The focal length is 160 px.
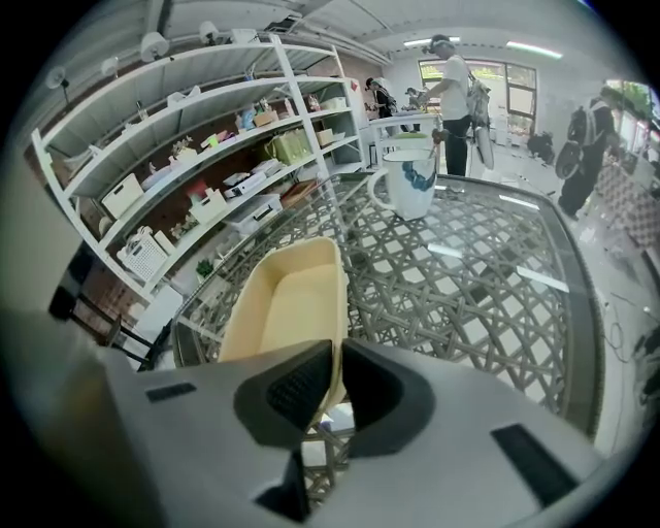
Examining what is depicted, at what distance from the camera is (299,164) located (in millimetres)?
1391

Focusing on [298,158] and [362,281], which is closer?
[362,281]

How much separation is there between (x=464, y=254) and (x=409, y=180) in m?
0.12

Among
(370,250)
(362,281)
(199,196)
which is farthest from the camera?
(199,196)

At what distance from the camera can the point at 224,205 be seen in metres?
0.94

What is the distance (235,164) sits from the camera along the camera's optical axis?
53.80 inches

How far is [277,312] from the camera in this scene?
153 millimetres

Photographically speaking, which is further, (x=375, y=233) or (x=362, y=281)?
(x=375, y=233)

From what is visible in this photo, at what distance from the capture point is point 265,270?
0.534ft

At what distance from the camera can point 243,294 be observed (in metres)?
0.14

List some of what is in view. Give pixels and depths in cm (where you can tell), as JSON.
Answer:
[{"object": "glass-topped woven table", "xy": [485, 289]}, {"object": "white mug", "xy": [410, 185], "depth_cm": 17.9}]

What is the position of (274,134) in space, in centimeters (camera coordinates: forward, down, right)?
(137.1, -139.5, -66.2)

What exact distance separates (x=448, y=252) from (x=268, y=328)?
241 mm

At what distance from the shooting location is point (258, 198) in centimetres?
132.5

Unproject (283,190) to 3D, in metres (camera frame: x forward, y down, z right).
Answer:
(1.886, -0.935, -0.682)

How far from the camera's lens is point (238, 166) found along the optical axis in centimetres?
140.0

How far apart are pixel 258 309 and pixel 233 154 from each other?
77.07 inches

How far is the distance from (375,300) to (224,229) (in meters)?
1.78
